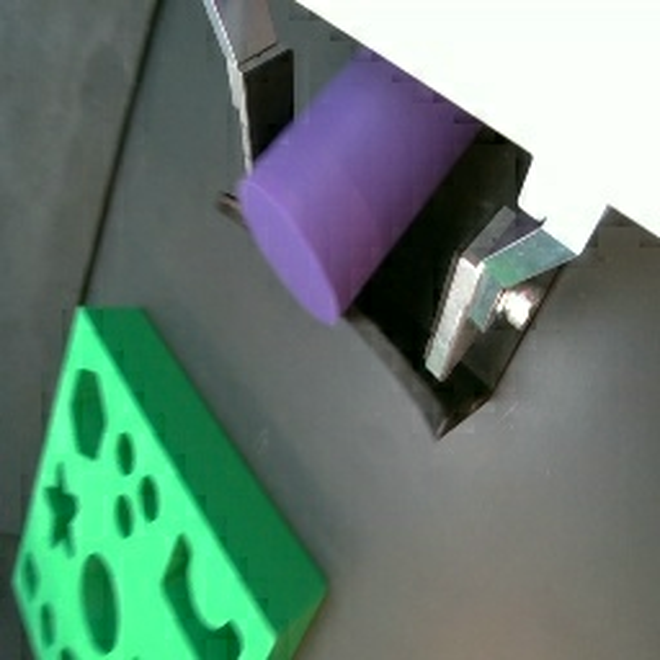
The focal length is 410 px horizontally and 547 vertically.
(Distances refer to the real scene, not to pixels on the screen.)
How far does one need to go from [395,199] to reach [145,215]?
271 millimetres

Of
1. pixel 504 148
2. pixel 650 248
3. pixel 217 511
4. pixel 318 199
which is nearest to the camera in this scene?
pixel 318 199

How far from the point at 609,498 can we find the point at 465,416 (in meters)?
0.072

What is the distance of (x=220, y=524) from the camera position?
0.228 metres

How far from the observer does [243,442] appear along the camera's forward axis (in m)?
0.275

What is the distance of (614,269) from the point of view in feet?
0.528

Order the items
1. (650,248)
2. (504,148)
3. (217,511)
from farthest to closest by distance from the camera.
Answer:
(217,511) → (504,148) → (650,248)

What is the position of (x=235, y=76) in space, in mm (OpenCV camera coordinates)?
(-31, -70, 145)

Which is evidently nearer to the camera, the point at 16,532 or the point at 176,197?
the point at 176,197

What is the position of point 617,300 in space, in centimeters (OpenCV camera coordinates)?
(11.9, -1.0, 16.1)

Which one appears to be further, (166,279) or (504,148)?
(166,279)

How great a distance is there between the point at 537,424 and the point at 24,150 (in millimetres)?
406

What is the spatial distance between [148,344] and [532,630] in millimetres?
280

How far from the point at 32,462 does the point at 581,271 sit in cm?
51.9

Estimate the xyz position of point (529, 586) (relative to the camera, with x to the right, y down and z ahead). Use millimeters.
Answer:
(93, 85, 179)

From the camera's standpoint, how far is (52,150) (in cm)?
33.8

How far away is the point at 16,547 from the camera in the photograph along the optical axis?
1.491 ft

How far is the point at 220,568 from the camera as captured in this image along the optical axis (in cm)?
21.7

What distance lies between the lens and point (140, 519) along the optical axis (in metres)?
0.257

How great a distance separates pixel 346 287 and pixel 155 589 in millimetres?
210

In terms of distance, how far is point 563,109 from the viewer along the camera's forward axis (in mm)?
63

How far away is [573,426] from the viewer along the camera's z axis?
0.554 feet

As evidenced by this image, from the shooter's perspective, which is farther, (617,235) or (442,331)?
(617,235)
